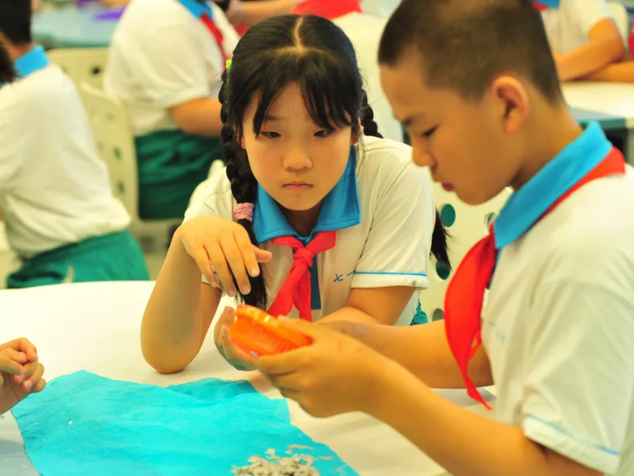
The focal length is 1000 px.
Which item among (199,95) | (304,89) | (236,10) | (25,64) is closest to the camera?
(304,89)

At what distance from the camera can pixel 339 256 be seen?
149 cm

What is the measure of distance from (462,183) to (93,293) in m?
0.84

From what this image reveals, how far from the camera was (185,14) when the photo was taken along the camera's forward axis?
303cm

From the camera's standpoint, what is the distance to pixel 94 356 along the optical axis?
1.45m

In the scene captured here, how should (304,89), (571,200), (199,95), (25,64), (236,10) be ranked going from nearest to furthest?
(571,200) → (304,89) → (25,64) → (199,95) → (236,10)

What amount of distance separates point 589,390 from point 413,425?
18cm

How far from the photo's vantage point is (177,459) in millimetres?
1115

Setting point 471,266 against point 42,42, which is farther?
point 42,42

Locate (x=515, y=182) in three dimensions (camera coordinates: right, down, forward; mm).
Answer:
(218, -60, 1101)

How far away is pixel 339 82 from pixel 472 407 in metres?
0.47

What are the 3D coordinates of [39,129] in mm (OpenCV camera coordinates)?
(-708, -276, 2529)

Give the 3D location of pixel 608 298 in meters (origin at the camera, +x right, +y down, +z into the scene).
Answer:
(0.27, 0.06, 0.94)

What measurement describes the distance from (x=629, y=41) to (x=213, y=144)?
58.1 inches

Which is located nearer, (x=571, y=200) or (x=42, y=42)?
(x=571, y=200)

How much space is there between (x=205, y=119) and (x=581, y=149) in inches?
84.8

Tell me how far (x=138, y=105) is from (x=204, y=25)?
0.34 metres

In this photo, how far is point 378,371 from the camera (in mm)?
1030

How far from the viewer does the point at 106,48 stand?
166 inches

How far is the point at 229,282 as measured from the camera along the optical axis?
128 cm

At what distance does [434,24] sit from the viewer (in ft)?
3.38

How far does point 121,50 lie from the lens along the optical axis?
3.13 m

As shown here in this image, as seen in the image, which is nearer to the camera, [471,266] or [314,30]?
[471,266]
